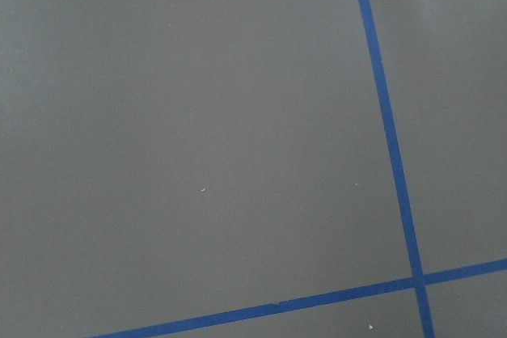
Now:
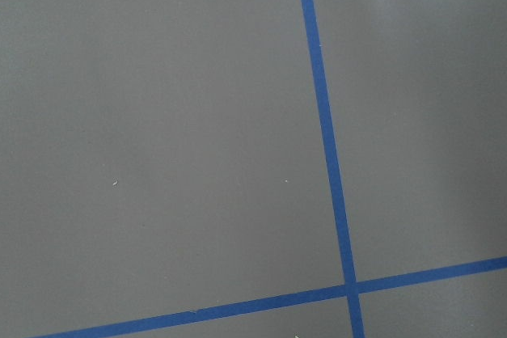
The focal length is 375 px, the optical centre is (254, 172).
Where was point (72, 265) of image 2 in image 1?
[167, 264]
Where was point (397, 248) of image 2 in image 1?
[460, 243]
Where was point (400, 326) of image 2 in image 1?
[465, 315]
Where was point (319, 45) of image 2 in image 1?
[381, 61]
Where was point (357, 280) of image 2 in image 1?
[424, 272]
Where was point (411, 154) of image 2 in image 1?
[469, 156]
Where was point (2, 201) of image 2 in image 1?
[105, 208]
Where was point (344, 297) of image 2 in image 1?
[412, 289]
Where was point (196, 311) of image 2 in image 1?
[277, 304]
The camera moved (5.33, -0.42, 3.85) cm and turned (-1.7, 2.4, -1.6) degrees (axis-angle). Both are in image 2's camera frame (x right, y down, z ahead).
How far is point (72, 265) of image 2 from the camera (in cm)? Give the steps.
Same point in image 1: (167, 264)
Lens distortion: small
Corrected for the turn = (167, 264) rotated by (1.7, -2.4, 1.6) degrees = (149, 251)
Parallax in x = 149 - 72 = 77 px
Pixels from centre = 149 - 254 = -105 px
Depth = (focal length · move right - pixels from centre · move ahead) / parallax = (375 · 5.33 - (-105) · 3.85) / 77 = (1998.75 - (-404.25)) / 77 = 2403 / 77 = 31.2 cm
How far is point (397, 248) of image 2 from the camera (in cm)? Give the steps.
Same point in image 1: (460, 243)
Lens distortion: small
Corrected for the turn = (460, 243) rotated by (1.7, -2.4, 1.6) degrees = (437, 235)
Parallax in x = 437 - 397 = 40 px
Pixels from centre = 437 - 254 = 183 px
Depth = (focal length · move right - pixels from centre · move ahead) / parallax = (375 · 5.33 - 183 · 3.85) / 40 = (1998.75 - 704.55) / 40 = 1294.2 / 40 = 32.4 cm
